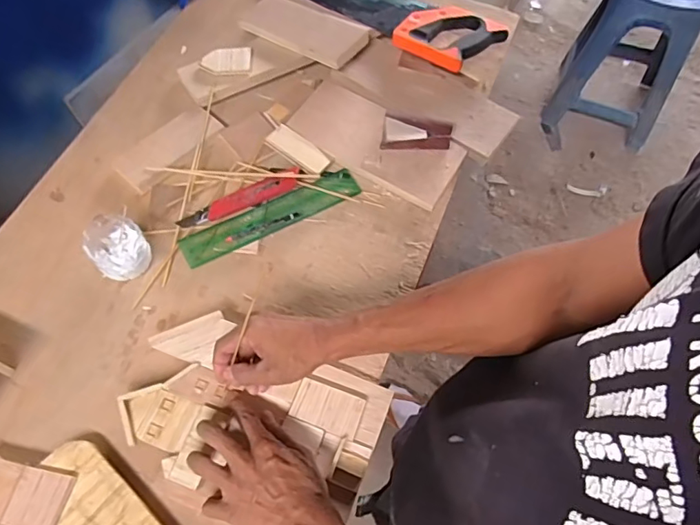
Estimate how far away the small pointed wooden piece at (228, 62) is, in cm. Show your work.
Edges: (199, 62), (251, 60)
Physical span ~ 8.0 cm
Span in the image = sqrt((251 - 199)**2 + (62 - 60)**2) = 52 px
Focal length ~ 520 px
Depth = focal length * physical span / span in the image = 520 * 8.0 / 52 = 80.0 cm
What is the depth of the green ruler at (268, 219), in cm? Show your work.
Edges: (183, 255), (354, 178)
Physical span ~ 25.3 cm
Span in the image = sqrt((354 - 183)**2 + (255 - 178)**2) = 188 px
Depth = focal length * physical span / span in the image = 520 * 25.3 / 188 = 70.0 cm
